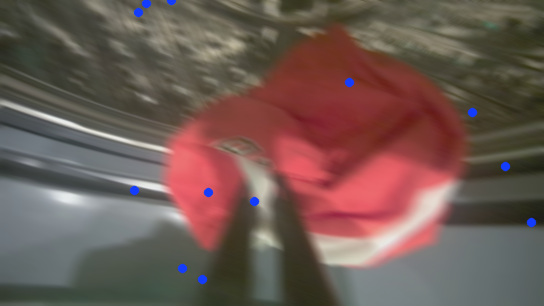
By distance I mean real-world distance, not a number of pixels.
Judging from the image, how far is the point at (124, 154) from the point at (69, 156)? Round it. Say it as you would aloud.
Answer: Three centimetres.
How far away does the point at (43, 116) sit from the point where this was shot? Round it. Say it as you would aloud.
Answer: Twelve centimetres.
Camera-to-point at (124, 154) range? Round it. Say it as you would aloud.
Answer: Thirteen centimetres.
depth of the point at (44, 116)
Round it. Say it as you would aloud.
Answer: Twelve centimetres.
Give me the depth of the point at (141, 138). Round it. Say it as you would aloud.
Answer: Thirteen centimetres.
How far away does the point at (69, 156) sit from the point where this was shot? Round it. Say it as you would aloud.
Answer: Twelve centimetres.
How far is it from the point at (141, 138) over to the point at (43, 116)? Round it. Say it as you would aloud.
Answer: Five centimetres.
